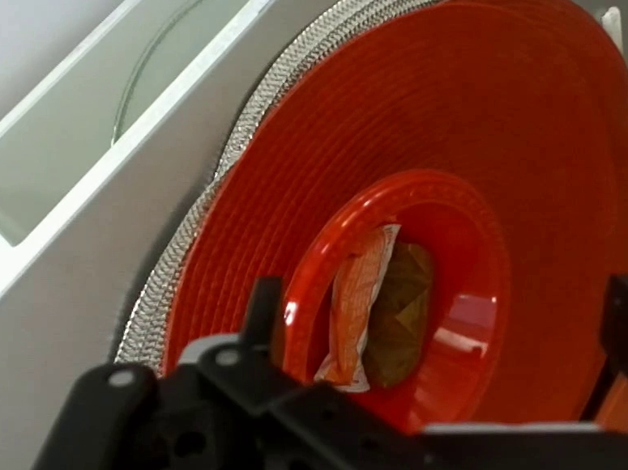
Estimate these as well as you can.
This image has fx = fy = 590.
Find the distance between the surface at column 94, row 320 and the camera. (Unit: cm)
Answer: 24.3 centimeters
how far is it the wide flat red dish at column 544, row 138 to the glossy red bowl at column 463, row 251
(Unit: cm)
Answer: 13.3 centimeters
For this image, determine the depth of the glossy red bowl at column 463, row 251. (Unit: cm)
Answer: 29.2 centimeters
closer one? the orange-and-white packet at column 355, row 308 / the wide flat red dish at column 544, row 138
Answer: the orange-and-white packet
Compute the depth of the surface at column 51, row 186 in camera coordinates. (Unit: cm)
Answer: 45.2 centimeters
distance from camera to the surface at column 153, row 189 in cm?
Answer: 24.5 centimeters
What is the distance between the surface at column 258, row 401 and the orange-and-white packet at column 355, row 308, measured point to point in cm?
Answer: 19.0 centimeters
